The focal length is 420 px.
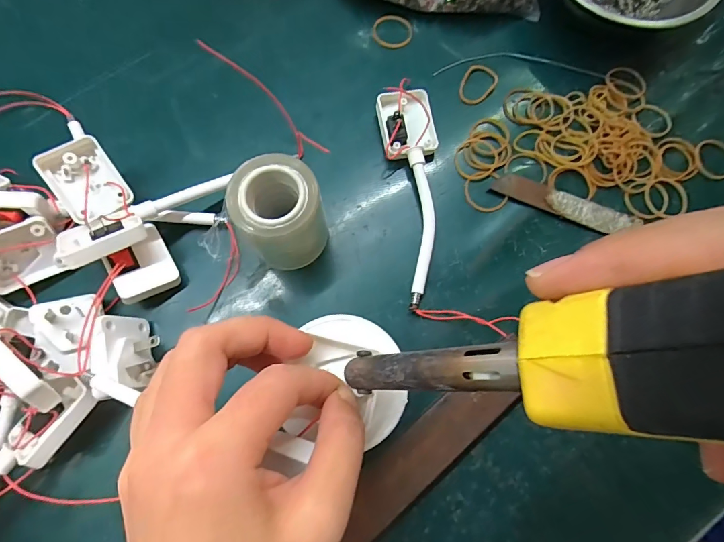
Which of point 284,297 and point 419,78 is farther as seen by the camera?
point 419,78

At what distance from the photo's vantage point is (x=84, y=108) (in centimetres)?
31.9

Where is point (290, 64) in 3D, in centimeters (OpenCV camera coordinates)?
(-5.6, -16.1, 32.6)

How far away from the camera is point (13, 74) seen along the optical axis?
0.326 metres

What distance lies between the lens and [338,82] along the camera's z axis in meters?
0.329

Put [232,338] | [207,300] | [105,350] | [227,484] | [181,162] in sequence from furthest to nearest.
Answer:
[181,162]
[207,300]
[105,350]
[232,338]
[227,484]

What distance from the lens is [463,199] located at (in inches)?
11.93

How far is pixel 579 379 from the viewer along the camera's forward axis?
80 mm

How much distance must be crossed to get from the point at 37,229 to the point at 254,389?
0.702 ft

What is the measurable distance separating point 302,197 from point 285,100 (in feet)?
0.414

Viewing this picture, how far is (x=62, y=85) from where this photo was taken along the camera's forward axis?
0.323m

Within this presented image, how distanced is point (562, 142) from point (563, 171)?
0.027 meters

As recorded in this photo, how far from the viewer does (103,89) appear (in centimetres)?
32.4

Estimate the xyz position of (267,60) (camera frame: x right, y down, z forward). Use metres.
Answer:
(-0.073, -0.163, 0.323)

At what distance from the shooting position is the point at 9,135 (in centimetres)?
31.7

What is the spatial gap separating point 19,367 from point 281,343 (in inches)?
5.83

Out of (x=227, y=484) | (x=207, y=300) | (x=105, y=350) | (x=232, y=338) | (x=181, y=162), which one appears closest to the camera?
(x=227, y=484)

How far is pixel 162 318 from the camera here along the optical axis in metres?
0.278

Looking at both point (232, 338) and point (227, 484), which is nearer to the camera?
point (227, 484)

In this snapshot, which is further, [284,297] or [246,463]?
[284,297]

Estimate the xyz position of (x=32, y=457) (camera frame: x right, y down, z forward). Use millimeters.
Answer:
(-180, 102, 229)

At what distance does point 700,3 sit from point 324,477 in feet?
1.385

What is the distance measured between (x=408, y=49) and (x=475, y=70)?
5.7 centimetres
